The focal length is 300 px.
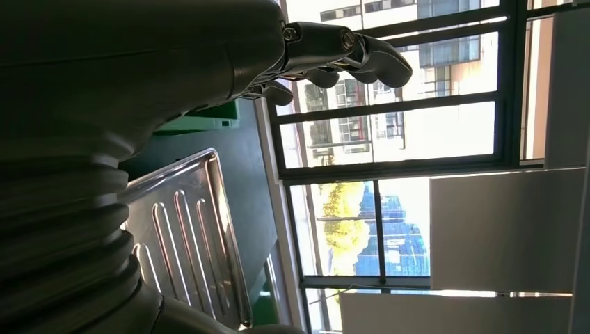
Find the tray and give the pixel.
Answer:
(188,236)

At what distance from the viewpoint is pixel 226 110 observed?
44.3cm
